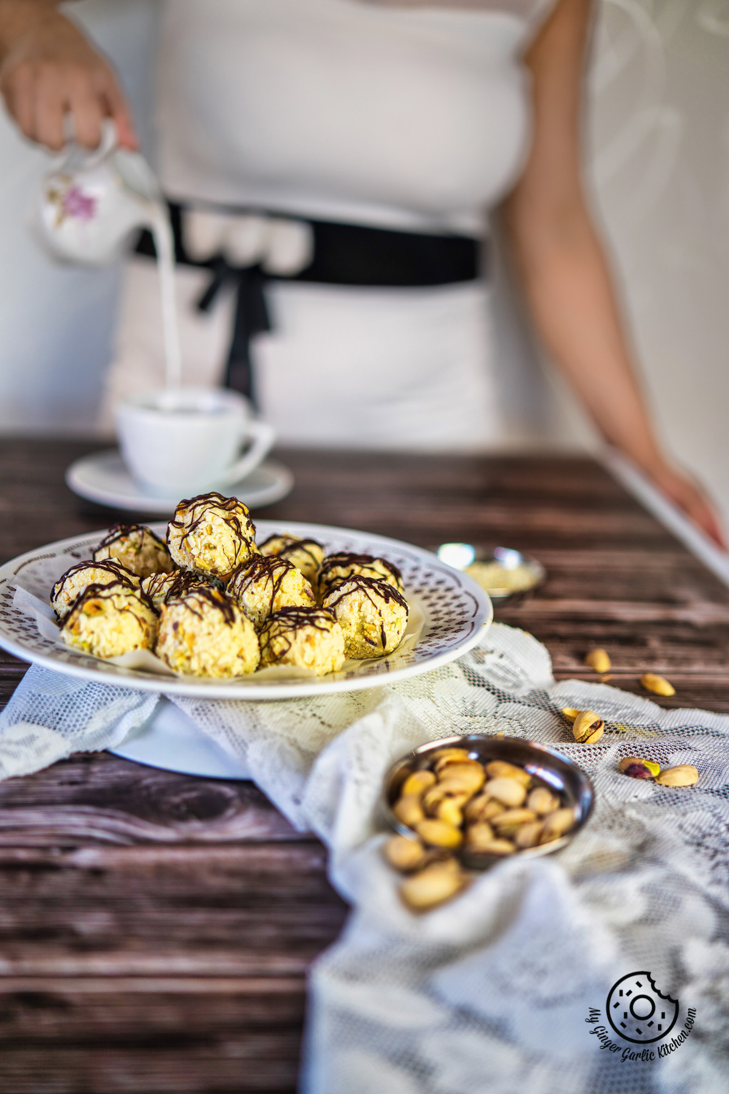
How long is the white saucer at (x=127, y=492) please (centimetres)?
15.1
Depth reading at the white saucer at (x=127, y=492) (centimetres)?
83.1
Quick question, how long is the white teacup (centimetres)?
10.2
